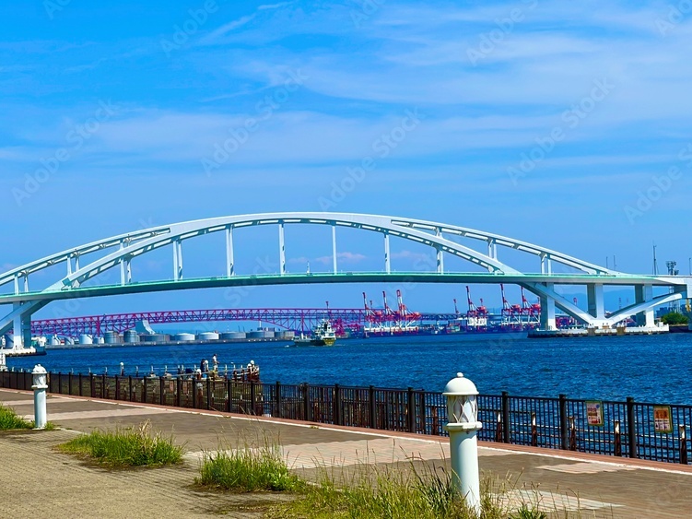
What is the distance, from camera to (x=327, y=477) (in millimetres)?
10266

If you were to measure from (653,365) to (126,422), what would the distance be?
174ft

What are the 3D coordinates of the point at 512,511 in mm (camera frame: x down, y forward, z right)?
(2056, 8991, 1362)

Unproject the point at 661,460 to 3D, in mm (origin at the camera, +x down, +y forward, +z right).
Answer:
(2980, 16392, 4671)

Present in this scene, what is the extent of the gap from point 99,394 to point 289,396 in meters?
9.50

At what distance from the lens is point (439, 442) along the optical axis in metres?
15.0

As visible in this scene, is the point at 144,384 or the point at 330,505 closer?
the point at 330,505

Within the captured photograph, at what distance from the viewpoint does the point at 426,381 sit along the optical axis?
56084 mm

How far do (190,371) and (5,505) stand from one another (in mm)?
46820

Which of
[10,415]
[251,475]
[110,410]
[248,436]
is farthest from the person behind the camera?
[110,410]

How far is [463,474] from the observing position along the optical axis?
833 centimetres

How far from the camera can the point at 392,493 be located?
8.74 metres

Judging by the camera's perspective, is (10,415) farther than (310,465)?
Yes

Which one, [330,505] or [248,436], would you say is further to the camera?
[248,436]

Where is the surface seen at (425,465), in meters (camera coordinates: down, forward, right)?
(2.32, 12.36, 0.89)

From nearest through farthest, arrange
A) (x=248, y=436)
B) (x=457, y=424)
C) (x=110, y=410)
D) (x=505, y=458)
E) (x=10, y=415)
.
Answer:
(x=457, y=424), (x=505, y=458), (x=248, y=436), (x=10, y=415), (x=110, y=410)

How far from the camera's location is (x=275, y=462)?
11.4 meters

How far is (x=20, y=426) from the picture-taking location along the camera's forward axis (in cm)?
1894

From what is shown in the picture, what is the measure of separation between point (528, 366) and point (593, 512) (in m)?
64.1

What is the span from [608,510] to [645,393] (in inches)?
1408

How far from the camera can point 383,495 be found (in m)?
8.84

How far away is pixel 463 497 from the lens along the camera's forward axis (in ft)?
27.2

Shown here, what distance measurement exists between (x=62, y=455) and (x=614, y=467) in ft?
23.4
